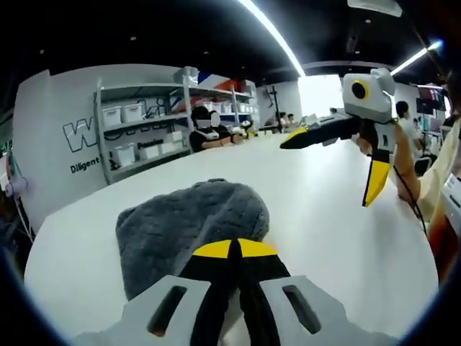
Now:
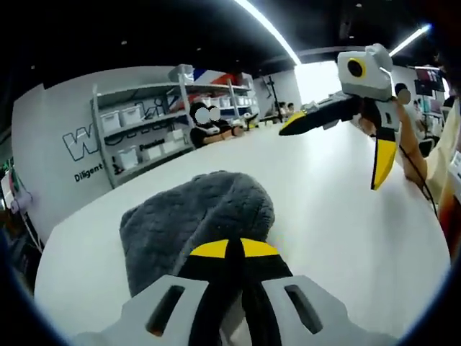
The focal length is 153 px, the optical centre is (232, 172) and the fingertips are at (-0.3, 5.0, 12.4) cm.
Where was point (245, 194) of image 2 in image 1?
[244, 204]
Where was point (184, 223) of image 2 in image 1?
[184, 229]
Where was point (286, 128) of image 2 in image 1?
[287, 142]
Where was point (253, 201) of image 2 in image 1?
[252, 210]
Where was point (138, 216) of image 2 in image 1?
[136, 217]
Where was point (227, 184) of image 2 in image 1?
[228, 194]
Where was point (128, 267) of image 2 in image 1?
[124, 267]
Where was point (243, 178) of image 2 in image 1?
[243, 189]
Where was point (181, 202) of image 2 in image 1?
[181, 208]
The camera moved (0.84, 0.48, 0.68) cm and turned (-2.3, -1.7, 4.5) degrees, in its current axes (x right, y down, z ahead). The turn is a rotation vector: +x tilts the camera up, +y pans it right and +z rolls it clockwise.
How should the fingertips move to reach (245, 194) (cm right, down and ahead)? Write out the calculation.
In image 1: (244, 204)
Lens distortion: small
Corrected for the turn = (244, 204) rotated by (2.3, 1.7, -4.5) degrees = (251, 197)
Disparity in x = 251 - 245 = 6 px, too small to triangulate
Depth by eye ≈ 14.2 cm
Right of the camera = (x - centre x) * depth / focal length = (245 - 232) * 14.2 / 153 = 1.2 cm
Down from the camera = (y - centre y) * depth / focal length = (194 - 172) * 14.2 / 153 = 2.0 cm
Offset = (right, down, depth) - fingertips = (1.2, 2.0, 14.2) - (-0.3, 5.0, 12.4) = (1.5, -3.0, 1.8) cm
Is that point where the fingertips would close? no
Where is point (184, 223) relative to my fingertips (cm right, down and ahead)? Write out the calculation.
In image 1: (184, 229)
Lens distortion: too large to triangulate
Depth by eye ≈ 17.0 cm
Right of the camera ≈ -5.8 cm
Down from the camera ≈ 6.1 cm
Offset = (right, down, depth) - fingertips = (-5.8, 6.1, 17.0) - (-0.3, 5.0, 12.4) = (-5.5, 1.1, 4.6) cm
Is that point where the fingertips would close? no
